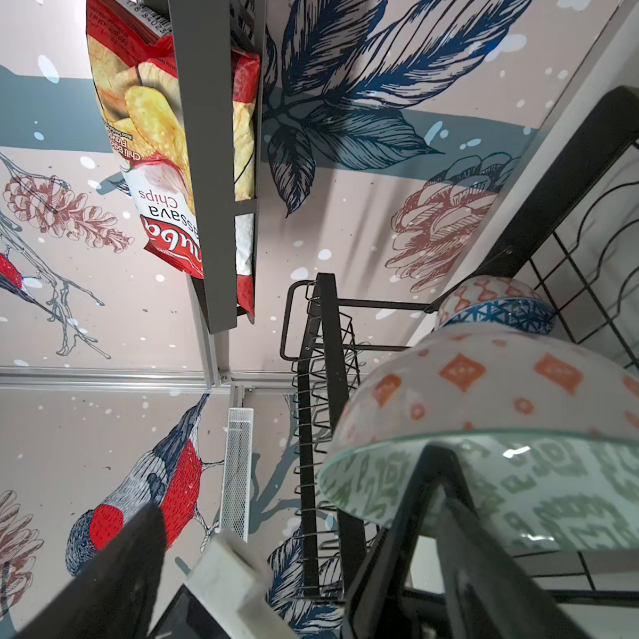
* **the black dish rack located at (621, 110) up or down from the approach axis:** up
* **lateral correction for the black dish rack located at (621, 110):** right
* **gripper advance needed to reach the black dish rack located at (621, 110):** 24.0 cm
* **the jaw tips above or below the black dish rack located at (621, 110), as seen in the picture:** below
